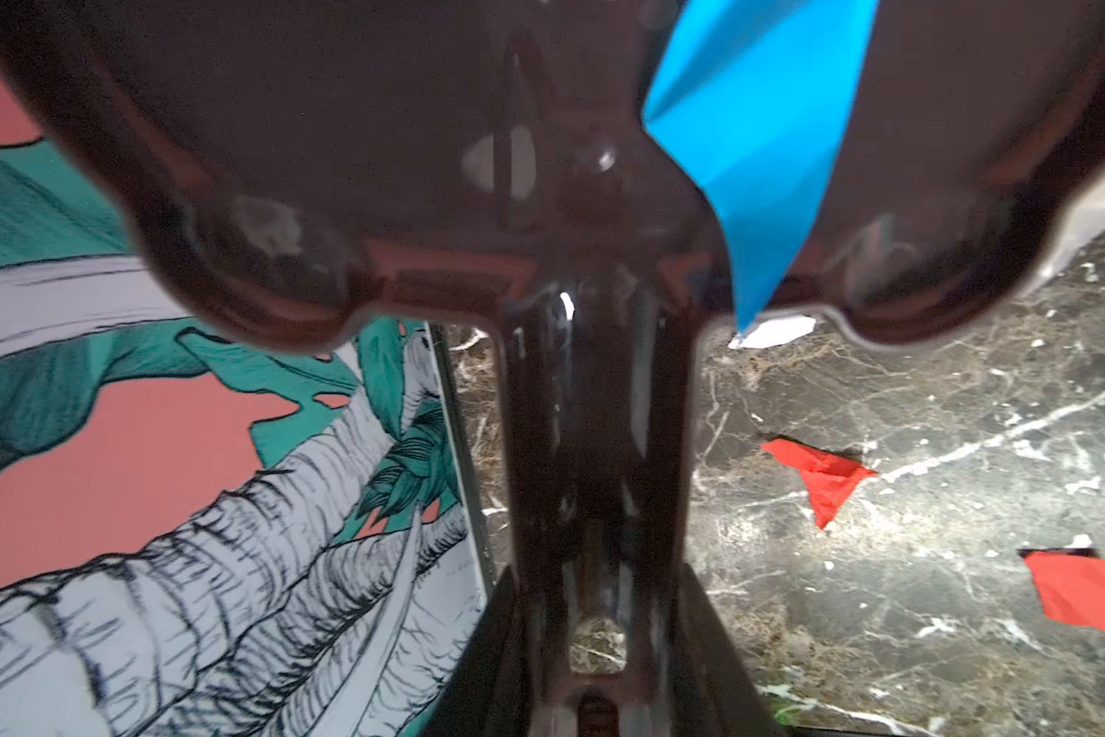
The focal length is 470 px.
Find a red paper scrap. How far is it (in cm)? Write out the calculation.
Location: (1076, 582)
Opposite edges: (1072, 625), (1088, 556)
Span in the image = sqrt((1088 - 1072)**2 + (625 - 556)**2) = 71 px
Real span ~ 4.8 cm
Distance from the camera = focal length * real span / span in the image = 470 * 4.8 / 71 = 31.8 cm
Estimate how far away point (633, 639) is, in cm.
7.1
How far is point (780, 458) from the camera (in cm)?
37.6
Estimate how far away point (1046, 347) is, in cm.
31.7
